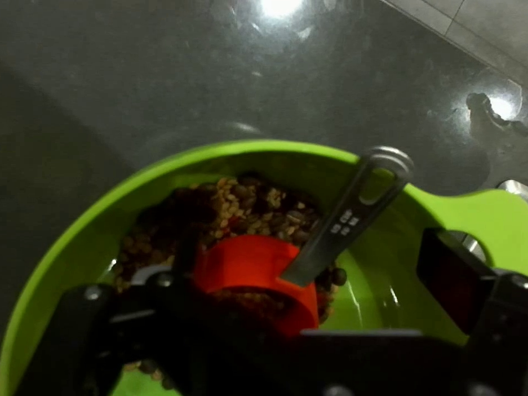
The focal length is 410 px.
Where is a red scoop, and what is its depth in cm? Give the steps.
Pixel: (245, 262)
Edge pixels: (211, 248), (316, 304)
Apparent span = √((316 − 211)² + (304 − 248)²) = 119 px
Actual span ≈ 5.8 cm
Distance from the camera = focal length × actual span / apparent span = 410 × 5.8 / 119 = 20.0 cm
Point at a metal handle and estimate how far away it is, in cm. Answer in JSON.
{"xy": [356, 211], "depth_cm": 14.9}
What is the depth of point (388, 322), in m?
0.226
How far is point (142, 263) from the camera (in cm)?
20.6
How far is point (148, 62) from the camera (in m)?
0.209
